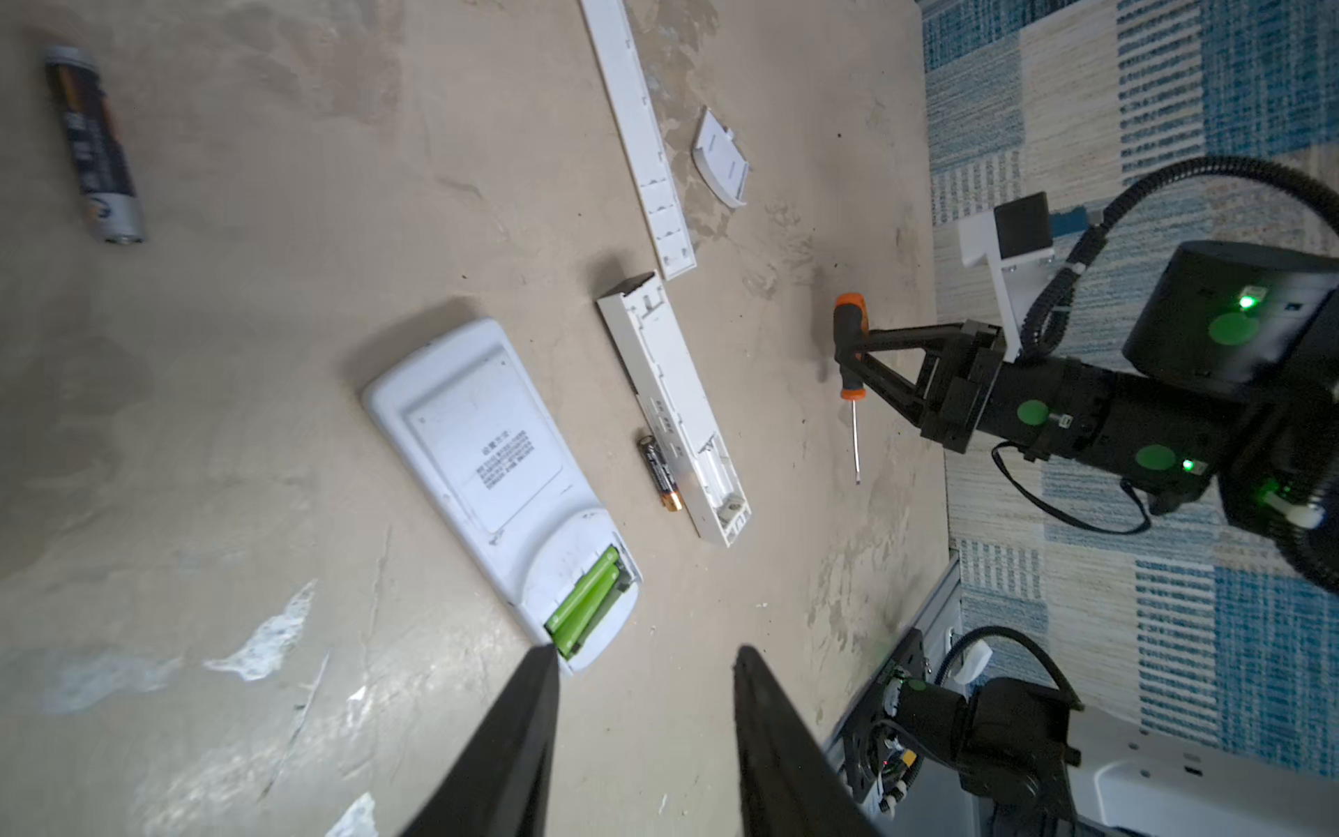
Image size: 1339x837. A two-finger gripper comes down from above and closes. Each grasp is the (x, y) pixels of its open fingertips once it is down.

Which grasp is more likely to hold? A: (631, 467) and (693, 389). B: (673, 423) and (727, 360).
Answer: A

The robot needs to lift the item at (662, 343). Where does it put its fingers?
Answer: [[624, 492], [699, 372]]

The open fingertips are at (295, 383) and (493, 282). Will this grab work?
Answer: No

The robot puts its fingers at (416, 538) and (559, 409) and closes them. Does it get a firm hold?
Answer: Yes

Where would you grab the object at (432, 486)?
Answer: [[446, 580], [584, 448]]

